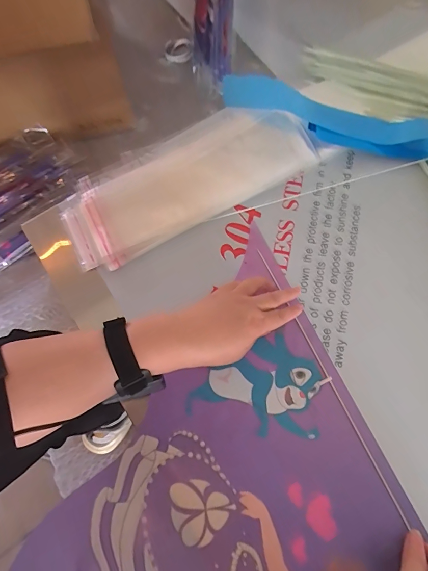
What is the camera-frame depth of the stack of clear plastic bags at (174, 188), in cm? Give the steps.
Edges: (70, 241), (300, 121)
True size across the line of sight ≈ 36.6 cm
Apparent size = √((300 - 70)² + (241 - 121)²) = 259 px
Focal length ≈ 350 px
Distance from the camera = focal length · true size / apparent size = 350 · 36.6 / 259 = 49.5 cm
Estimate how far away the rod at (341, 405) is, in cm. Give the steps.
Edges: (258, 249), (410, 531)
True size across the line of sight ≈ 38.8 cm
Apparent size = √((410 - 258)² + (531 - 249)²) = 320 px
Distance from the camera = focal length · true size / apparent size = 350 · 38.8 / 320 = 42.4 cm
